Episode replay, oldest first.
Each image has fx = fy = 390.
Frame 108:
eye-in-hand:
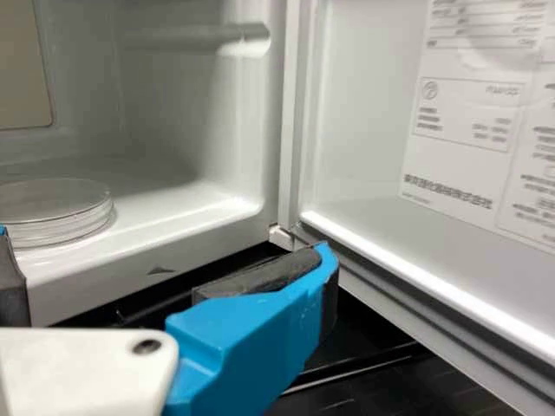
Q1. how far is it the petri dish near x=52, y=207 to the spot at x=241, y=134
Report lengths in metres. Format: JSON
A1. {"value_m": 0.169}

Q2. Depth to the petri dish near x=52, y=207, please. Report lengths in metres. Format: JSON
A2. {"value_m": 0.326}

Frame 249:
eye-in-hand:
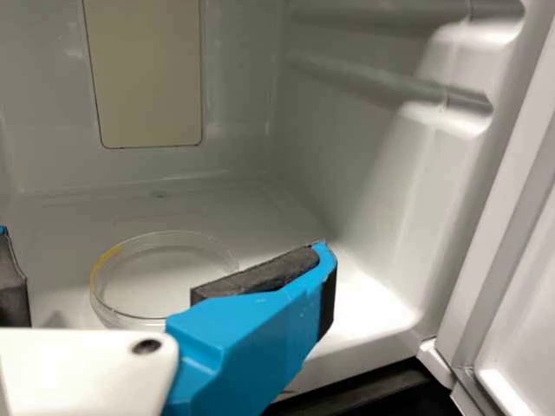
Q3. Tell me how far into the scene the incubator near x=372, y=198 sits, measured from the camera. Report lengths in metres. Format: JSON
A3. {"value_m": 0.300}

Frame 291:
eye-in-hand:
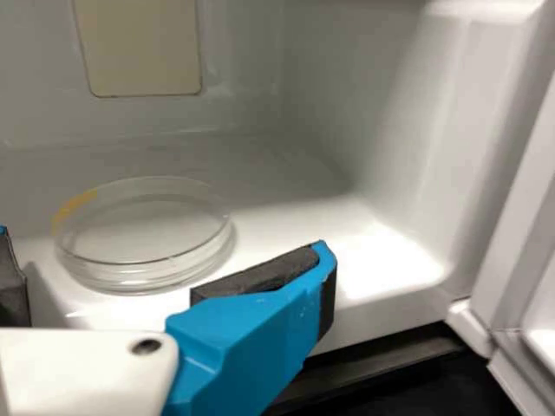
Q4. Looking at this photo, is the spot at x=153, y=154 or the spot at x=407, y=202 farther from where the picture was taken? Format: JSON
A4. {"value": "spot at x=153, y=154"}

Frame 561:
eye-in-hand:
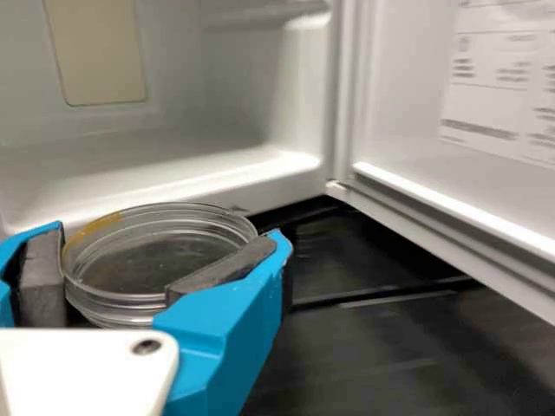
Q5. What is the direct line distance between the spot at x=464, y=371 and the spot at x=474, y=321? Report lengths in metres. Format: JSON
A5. {"value_m": 0.051}

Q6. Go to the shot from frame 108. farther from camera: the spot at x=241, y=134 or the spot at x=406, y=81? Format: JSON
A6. {"value": "spot at x=241, y=134"}

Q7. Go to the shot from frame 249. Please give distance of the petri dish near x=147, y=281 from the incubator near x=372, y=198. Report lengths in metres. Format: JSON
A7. {"value_m": 0.178}

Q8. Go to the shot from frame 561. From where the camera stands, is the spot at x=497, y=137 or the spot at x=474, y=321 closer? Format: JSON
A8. {"value": "spot at x=497, y=137"}

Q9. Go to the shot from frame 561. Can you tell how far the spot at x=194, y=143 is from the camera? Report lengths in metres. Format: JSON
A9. {"value_m": 0.461}

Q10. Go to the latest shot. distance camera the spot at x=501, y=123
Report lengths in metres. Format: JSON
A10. {"value_m": 0.214}

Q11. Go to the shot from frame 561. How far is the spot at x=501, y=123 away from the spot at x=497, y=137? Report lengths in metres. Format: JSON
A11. {"value_m": 0.008}

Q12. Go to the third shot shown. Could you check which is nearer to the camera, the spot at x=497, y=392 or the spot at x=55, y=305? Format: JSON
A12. {"value": "spot at x=55, y=305"}

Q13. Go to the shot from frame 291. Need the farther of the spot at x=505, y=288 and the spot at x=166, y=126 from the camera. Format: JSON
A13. {"value": "spot at x=166, y=126"}

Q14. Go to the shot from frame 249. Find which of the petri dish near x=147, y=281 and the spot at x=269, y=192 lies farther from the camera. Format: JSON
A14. {"value": "spot at x=269, y=192"}

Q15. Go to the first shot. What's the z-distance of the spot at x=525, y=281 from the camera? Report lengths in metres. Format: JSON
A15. {"value_m": 0.175}

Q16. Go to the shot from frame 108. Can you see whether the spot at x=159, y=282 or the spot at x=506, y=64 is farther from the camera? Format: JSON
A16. {"value": "spot at x=159, y=282"}

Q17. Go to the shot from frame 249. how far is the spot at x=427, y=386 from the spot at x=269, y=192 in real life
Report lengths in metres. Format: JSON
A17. {"value_m": 0.248}

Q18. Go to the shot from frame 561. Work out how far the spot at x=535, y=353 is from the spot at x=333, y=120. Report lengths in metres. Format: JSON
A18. {"value_m": 0.243}

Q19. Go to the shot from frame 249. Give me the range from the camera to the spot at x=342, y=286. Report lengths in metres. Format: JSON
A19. {"value_m": 0.303}

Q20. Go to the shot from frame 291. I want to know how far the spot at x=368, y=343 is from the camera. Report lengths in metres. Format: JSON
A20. {"value_m": 0.232}

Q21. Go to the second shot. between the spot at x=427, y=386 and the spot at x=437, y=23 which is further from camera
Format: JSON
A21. {"value": "spot at x=427, y=386"}

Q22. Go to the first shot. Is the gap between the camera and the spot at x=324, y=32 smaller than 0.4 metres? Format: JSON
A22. {"value": true}

